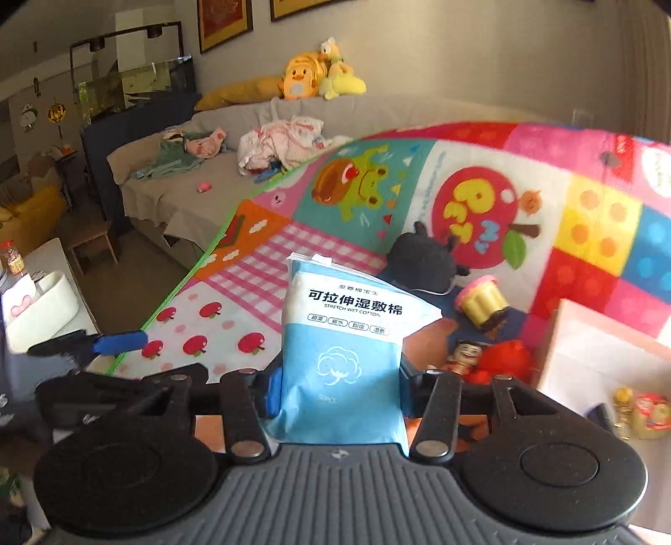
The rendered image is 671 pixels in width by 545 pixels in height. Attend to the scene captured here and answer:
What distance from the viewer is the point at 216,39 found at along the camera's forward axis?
158.8cm

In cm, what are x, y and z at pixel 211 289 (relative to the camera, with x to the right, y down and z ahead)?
(-17.5, 0.9, 40.1)

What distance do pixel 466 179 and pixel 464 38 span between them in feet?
3.163

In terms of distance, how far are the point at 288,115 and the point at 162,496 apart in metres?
1.504

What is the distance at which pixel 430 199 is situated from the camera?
39.7 cm

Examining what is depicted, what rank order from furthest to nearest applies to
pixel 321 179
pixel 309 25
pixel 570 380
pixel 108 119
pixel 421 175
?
1. pixel 108 119
2. pixel 309 25
3. pixel 321 179
4. pixel 421 175
5. pixel 570 380

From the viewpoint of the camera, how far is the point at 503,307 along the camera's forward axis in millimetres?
288

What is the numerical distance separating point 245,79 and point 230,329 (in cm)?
191.0

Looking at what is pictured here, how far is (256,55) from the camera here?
1.473 m

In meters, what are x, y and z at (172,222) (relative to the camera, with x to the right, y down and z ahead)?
(-0.614, -0.222, 1.020)

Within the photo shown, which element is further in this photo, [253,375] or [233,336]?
[233,336]

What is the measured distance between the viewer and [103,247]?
1.592 meters

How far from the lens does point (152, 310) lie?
3.970ft

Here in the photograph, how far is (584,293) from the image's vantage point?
29.2 centimetres

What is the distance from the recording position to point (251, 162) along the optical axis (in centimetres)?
108.8

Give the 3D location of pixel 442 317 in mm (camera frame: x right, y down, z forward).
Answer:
(114, 38, 335)

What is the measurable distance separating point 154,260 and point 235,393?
70.34 inches

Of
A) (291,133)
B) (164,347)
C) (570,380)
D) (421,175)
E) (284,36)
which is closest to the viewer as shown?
(570,380)

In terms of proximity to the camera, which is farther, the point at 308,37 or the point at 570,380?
the point at 308,37

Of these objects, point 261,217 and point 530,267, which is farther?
point 261,217

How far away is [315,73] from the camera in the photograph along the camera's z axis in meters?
1.225

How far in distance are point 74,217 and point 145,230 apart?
98.3 centimetres

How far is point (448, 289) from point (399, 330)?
24.1cm
